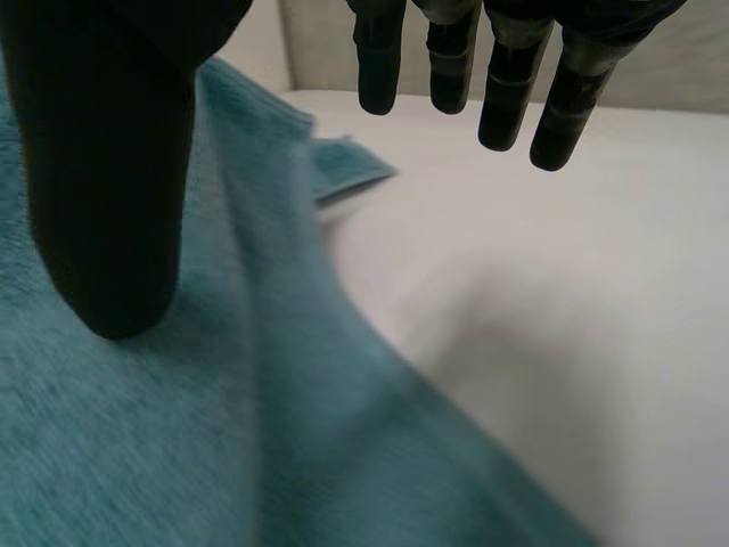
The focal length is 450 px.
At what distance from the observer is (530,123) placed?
0.590 m

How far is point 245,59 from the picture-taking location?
839mm

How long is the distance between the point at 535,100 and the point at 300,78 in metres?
0.493

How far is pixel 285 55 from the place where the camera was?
3.000 feet

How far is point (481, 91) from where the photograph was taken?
71.8cm

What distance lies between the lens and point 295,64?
3.049 ft

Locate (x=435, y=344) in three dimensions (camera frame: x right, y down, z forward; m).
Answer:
(0.040, 0.040, 0.237)

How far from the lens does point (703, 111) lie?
568 mm

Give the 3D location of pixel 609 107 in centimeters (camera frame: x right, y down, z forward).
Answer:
(35.2, -22.9, 62.7)

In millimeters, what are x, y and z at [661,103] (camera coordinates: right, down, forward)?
(400, -222, 591)

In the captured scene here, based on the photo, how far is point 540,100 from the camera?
67.4cm

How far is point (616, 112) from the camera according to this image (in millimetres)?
606

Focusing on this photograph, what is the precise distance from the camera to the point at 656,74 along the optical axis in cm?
58.1
